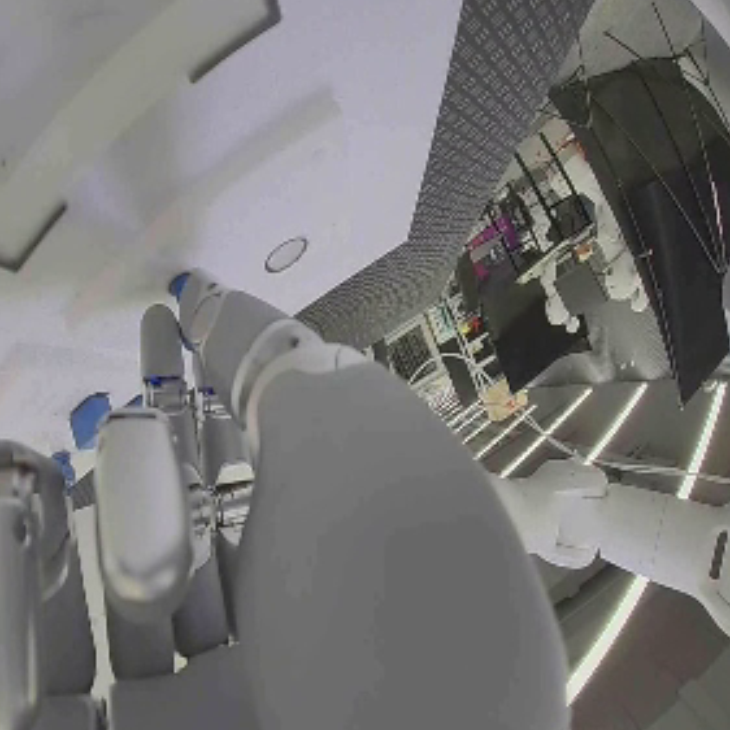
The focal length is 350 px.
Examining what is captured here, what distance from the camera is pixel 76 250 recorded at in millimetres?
77

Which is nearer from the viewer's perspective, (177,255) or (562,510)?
(177,255)

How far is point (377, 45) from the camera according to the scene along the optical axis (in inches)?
3.64

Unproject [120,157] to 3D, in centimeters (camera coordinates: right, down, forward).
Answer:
(-5.5, -4.3, 6.6)

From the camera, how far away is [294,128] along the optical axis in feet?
0.331

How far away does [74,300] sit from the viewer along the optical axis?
0.090 m

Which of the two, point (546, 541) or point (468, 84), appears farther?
point (546, 541)

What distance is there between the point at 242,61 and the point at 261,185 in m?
0.043

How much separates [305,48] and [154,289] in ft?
0.280

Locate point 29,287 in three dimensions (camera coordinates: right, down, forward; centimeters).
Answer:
(-9.6, -2.3, 7.1)

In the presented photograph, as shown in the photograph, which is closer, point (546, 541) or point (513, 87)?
point (513, 87)

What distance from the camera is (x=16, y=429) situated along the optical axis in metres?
0.114

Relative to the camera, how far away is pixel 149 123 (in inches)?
2.56

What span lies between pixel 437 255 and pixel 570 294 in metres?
2.509

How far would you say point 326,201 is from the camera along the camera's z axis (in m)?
0.148

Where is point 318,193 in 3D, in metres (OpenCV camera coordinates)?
(-0.017, -0.057, 0.139)

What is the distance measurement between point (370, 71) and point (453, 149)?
0.101 m

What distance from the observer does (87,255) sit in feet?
0.265

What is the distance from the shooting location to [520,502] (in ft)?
1.348

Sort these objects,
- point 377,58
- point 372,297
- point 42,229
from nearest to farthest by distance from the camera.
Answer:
point 42,229 → point 377,58 → point 372,297

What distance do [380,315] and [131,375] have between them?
0.343 metres

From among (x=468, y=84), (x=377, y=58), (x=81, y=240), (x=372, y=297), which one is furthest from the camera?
(x=372, y=297)

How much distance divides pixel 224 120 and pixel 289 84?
0.020 meters
